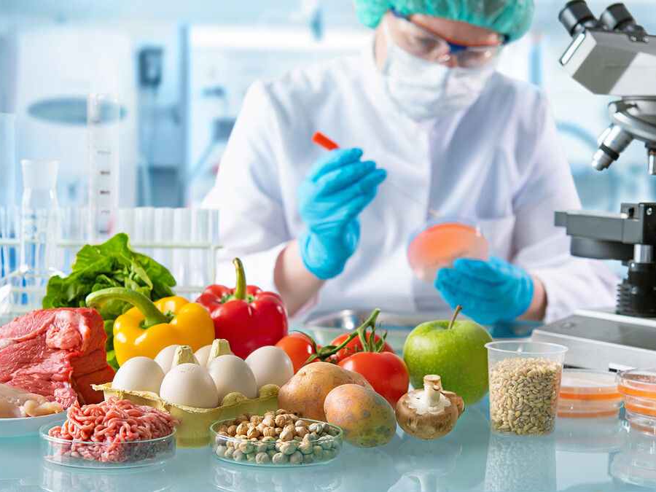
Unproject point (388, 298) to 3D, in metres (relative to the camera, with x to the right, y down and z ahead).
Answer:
(0.17, 0.14, 2.06)

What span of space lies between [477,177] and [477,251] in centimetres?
55

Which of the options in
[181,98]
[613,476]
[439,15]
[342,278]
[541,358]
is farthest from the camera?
[181,98]

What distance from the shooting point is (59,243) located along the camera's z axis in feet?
3.79

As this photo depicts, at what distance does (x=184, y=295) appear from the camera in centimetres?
127

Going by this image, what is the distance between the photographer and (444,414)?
0.76 metres

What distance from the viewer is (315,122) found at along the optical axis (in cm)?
216

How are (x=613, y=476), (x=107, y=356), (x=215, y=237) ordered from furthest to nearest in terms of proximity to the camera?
1. (x=215, y=237)
2. (x=107, y=356)
3. (x=613, y=476)

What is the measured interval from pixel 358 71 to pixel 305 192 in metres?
0.69

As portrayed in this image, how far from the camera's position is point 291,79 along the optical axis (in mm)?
2188

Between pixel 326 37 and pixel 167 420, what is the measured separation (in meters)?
2.80

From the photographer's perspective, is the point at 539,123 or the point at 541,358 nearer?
the point at 541,358

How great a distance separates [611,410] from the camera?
885 millimetres

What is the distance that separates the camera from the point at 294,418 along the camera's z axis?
0.71 m

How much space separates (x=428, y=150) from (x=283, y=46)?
1384 millimetres

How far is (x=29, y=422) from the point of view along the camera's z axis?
0.74 m

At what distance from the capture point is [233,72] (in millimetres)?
3234

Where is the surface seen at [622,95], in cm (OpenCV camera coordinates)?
(43, -22, 108)

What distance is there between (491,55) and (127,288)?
1.20 metres

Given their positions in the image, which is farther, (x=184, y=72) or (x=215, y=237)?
(x=184, y=72)

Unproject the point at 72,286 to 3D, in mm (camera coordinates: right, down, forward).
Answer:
(-355, 56, 1056)

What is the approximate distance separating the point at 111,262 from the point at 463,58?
1.08 meters
